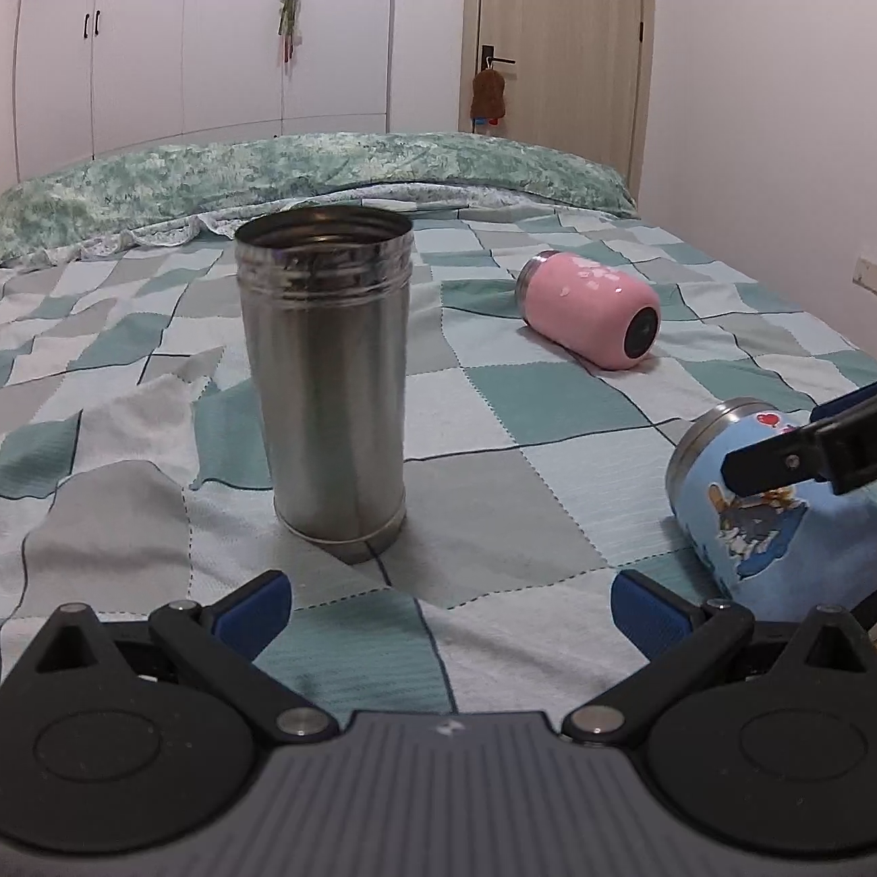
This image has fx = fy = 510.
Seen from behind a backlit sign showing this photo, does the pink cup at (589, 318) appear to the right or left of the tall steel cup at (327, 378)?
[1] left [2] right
1
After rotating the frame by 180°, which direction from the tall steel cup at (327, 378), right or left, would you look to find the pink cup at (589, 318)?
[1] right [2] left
2
